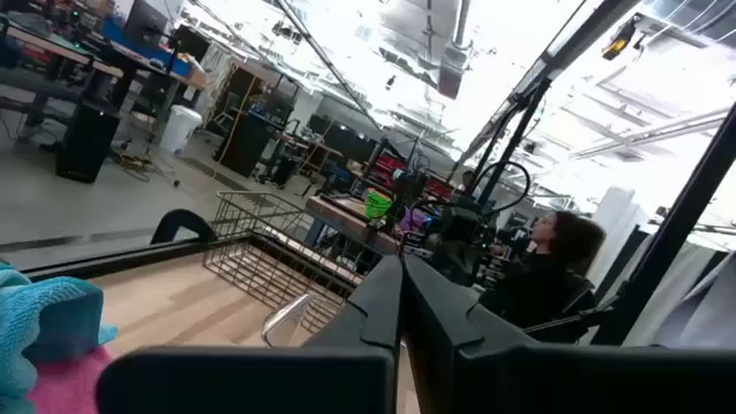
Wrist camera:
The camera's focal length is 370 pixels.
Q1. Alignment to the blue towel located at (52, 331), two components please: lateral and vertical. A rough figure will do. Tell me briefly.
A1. Just 235 mm to the left and 114 mm down.

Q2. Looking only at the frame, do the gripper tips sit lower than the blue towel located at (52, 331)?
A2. No.

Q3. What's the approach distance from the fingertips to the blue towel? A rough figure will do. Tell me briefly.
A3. 117 mm along the approach axis.

